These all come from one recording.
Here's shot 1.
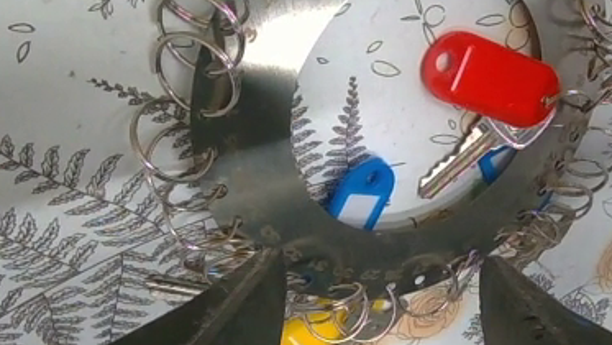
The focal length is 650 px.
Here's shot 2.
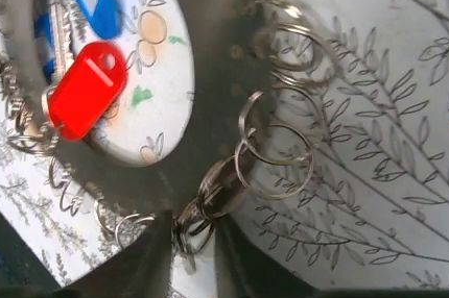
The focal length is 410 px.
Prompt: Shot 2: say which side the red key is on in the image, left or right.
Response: left

